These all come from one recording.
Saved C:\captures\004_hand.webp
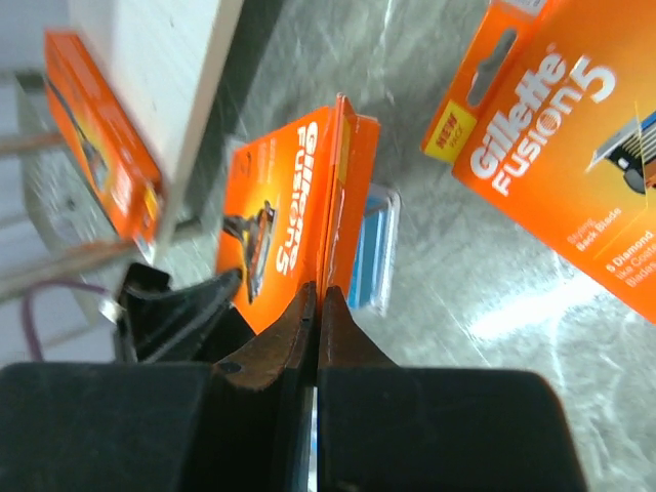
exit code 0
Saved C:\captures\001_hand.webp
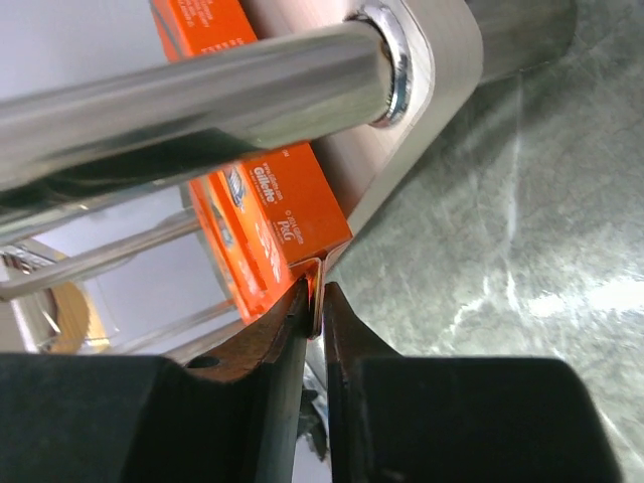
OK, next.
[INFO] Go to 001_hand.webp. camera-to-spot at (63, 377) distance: 3.3 centimetres
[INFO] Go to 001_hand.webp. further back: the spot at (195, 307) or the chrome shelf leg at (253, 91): the spot at (195, 307)
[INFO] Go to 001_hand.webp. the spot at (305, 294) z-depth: 13.2 centimetres
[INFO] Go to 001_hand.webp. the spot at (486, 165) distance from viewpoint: 16.6 centimetres
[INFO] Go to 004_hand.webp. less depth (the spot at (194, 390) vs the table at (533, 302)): the spot at (194, 390)
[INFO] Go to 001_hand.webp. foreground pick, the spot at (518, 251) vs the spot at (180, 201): the spot at (518, 251)
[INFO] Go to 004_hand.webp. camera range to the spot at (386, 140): 25.7 centimetres
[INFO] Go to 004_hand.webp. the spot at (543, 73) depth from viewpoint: 16.6 centimetres
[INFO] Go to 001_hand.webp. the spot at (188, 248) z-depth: 101.0 centimetres
